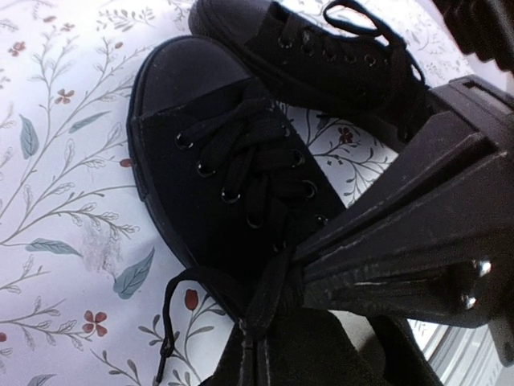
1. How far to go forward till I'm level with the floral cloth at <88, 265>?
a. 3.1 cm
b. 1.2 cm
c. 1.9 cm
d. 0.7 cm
a.
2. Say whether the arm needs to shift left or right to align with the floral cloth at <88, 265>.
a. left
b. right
a.
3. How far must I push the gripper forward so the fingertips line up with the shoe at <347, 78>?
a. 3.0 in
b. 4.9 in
b.
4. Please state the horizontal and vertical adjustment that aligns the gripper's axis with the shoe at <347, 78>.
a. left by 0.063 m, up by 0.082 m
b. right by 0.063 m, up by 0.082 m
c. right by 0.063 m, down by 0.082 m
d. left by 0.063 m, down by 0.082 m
b.
